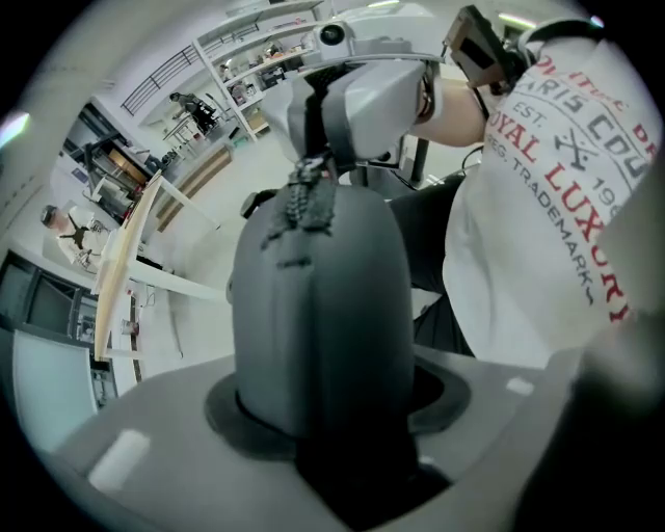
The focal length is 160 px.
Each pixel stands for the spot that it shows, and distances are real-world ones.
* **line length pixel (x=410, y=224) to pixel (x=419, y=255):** 7.2 cm
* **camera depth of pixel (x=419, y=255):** 32.3 cm
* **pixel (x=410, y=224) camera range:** 33.3 cm
